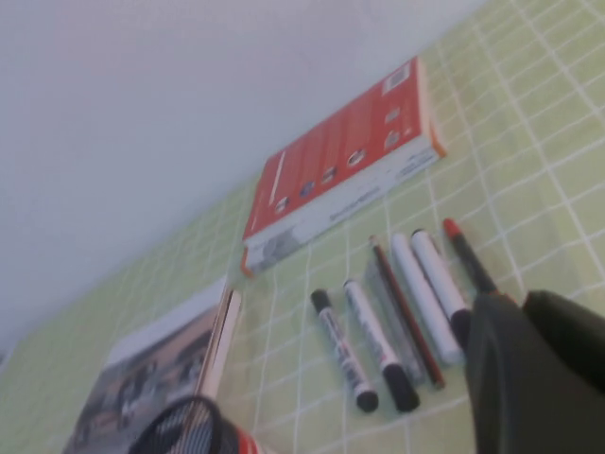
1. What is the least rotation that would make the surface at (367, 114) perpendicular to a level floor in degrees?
89°
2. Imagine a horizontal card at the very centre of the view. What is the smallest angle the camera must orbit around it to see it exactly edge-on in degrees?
26°
